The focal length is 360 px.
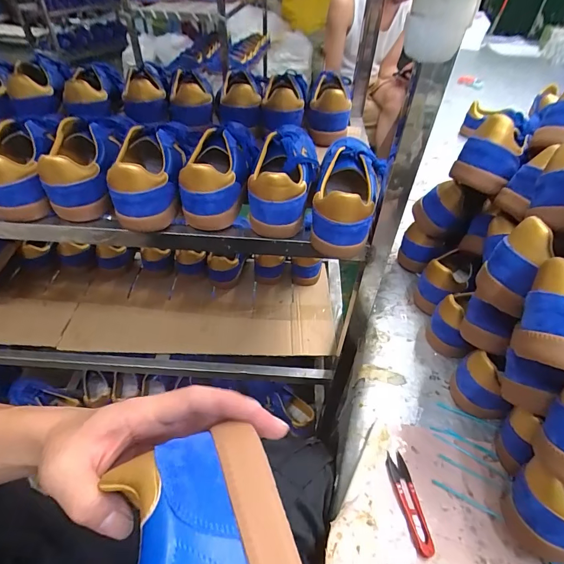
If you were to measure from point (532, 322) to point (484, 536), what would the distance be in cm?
24.9

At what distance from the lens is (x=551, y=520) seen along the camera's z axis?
332 millimetres

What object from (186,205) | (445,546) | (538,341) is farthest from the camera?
(186,205)

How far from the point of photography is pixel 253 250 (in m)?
0.516

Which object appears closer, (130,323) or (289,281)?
(130,323)

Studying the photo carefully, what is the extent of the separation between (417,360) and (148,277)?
701 mm

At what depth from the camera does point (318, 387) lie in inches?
45.31

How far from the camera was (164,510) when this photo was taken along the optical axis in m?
0.180

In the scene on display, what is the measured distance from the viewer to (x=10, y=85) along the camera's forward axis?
2.172ft

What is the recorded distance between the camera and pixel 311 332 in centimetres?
82.7

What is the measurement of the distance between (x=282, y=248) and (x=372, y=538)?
358 millimetres

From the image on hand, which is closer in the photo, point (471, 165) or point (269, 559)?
point (269, 559)

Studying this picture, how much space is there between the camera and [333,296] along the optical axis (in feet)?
3.024

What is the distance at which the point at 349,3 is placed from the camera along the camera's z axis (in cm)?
153.3

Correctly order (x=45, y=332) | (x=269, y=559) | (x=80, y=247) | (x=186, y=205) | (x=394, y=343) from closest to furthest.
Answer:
(x=269, y=559) → (x=186, y=205) → (x=394, y=343) → (x=45, y=332) → (x=80, y=247)

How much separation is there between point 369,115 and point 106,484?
1749 mm

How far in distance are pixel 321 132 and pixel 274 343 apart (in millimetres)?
449

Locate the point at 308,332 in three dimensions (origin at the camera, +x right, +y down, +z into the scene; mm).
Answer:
(61, 115, 826)

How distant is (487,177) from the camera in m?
0.487

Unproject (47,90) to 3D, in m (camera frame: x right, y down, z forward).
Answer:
(-0.436, -0.357, 0.670)

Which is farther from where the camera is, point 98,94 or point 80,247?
point 80,247

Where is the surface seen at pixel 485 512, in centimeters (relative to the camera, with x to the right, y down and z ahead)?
(22.6, 25.6, 40.1)

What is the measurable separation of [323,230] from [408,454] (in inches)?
11.62
